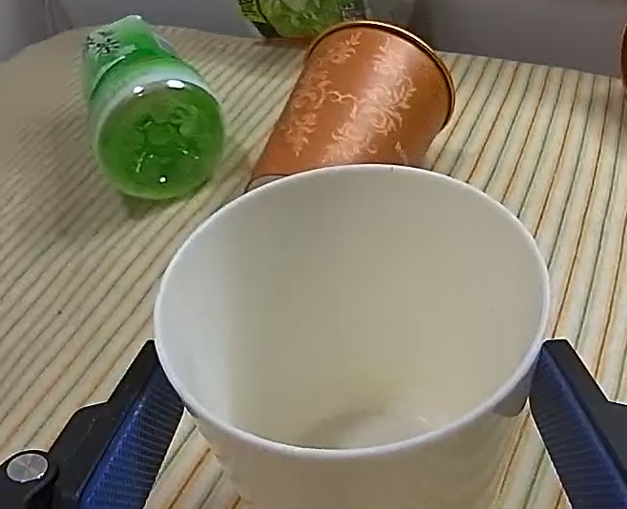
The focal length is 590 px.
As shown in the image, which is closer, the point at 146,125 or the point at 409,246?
the point at 409,246

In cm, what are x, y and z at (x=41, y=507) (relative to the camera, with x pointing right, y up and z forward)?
(-3.9, -3.7, 7.3)

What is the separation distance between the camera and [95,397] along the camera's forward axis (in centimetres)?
20.6

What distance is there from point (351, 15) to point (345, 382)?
23.6cm

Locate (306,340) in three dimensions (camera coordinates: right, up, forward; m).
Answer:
(-0.002, -0.022, 0.147)

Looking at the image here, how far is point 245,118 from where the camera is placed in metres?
0.318

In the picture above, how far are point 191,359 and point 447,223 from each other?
2.40 inches

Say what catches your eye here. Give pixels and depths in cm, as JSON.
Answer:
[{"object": "green bottle", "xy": [147, 124], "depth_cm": 25.1}, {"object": "white cup", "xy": [357, 372], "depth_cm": 15.6}]

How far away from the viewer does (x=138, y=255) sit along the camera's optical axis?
25.7 centimetres

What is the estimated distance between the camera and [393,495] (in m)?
0.097

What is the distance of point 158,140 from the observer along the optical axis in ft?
0.846

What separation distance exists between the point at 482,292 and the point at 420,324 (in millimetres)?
23

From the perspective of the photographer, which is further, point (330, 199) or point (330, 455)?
point (330, 199)

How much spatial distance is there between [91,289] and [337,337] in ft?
0.468

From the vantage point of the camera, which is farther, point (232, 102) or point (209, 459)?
point (232, 102)

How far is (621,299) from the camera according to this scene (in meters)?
0.199

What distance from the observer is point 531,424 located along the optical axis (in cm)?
17.3

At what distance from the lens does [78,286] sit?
0.250 m
